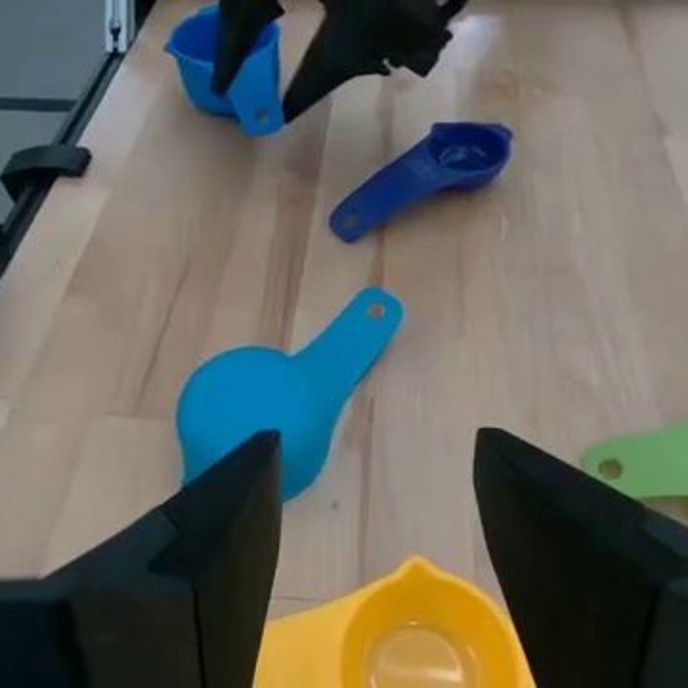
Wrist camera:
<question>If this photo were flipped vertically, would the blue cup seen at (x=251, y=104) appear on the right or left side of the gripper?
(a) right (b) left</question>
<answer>(b) left</answer>
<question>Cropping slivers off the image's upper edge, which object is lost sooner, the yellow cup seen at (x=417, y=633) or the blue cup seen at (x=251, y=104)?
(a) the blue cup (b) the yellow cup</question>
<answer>(a) the blue cup</answer>
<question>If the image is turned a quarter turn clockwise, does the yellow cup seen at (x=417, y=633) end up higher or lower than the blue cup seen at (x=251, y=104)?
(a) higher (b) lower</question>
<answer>(b) lower</answer>
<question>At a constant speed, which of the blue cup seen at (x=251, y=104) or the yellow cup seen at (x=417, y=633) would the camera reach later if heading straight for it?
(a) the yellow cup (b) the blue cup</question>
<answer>(b) the blue cup</answer>
